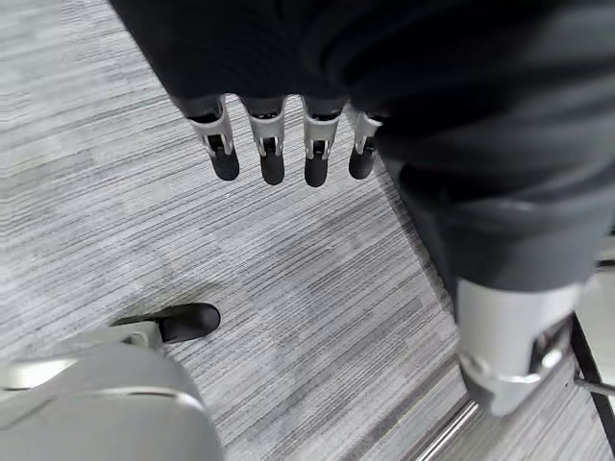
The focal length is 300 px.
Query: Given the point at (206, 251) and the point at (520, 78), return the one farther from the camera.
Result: The point at (206, 251)
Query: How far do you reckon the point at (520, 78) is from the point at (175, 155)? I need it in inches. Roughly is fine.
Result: Approx. 26 inches
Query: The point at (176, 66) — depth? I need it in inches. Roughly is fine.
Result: Approx. 3 inches
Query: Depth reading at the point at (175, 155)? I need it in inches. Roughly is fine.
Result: Approx. 24 inches
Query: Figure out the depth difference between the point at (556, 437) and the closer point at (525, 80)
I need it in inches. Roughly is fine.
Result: Approx. 36 inches
